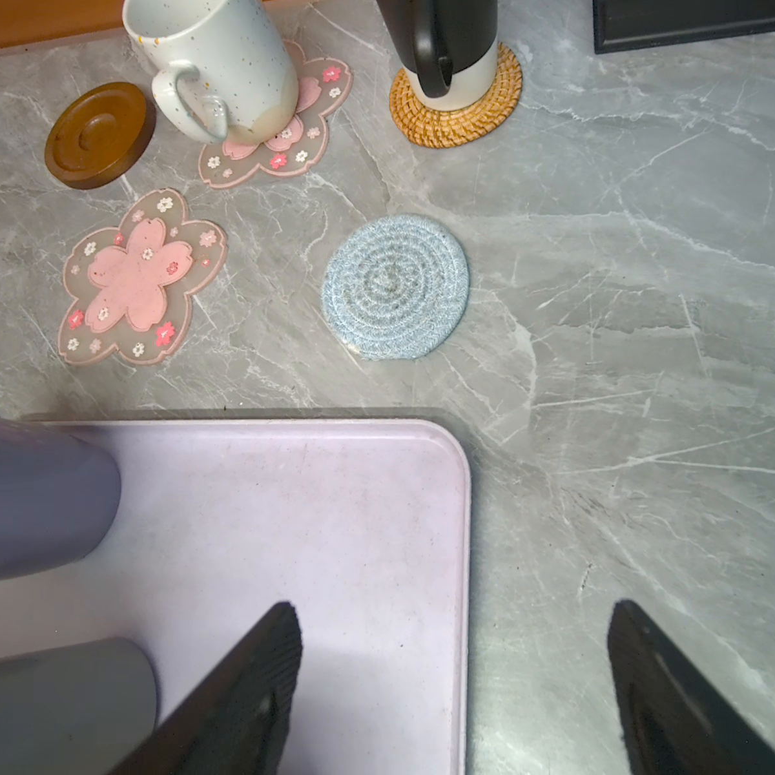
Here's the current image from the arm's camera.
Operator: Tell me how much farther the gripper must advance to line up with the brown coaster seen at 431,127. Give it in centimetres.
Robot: 32.1 cm.
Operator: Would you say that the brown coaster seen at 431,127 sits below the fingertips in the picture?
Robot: No.
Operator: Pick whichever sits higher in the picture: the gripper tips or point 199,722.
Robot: The gripper tips.
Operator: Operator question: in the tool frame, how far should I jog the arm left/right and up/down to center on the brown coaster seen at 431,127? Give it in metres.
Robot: Left by 0.012 m, then up by 0.096 m.
